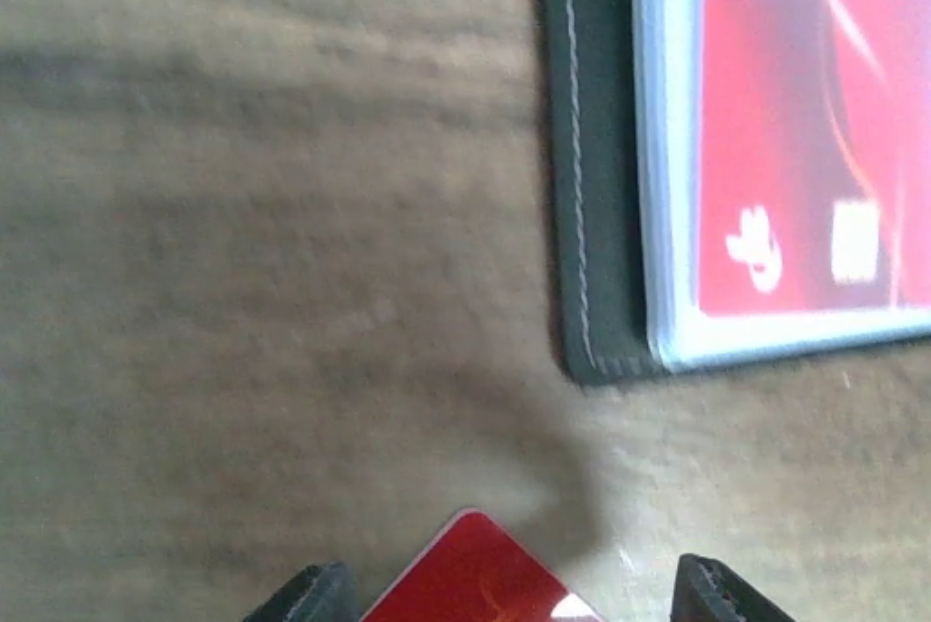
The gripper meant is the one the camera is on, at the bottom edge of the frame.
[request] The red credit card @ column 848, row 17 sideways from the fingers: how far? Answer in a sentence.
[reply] The left-right offset of the red credit card @ column 848, row 17 with respect to the end effector is 4.6 cm to the right.
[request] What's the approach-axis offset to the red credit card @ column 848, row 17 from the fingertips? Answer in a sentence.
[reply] The axial distance from the jaws to the red credit card @ column 848, row 17 is 3.6 cm.
